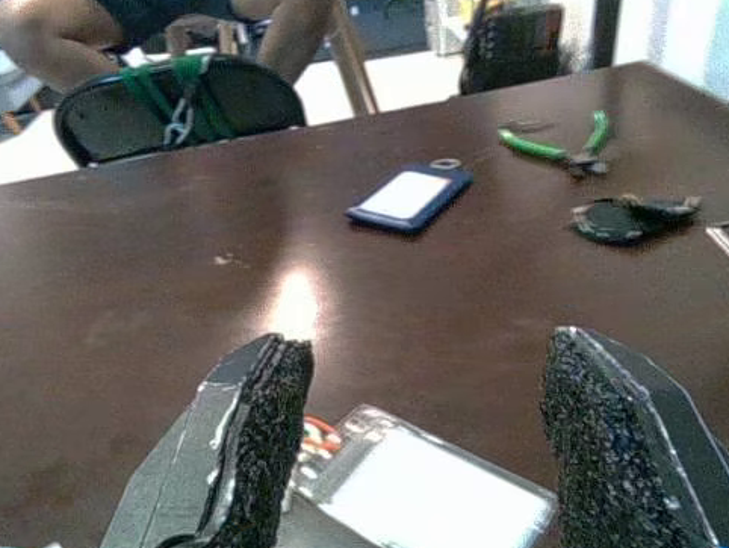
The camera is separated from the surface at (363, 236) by 483 mm.
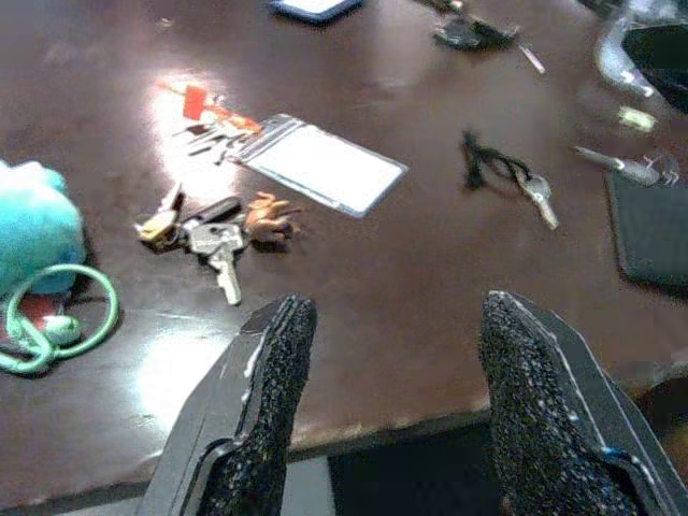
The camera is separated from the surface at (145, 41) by 390 mm.
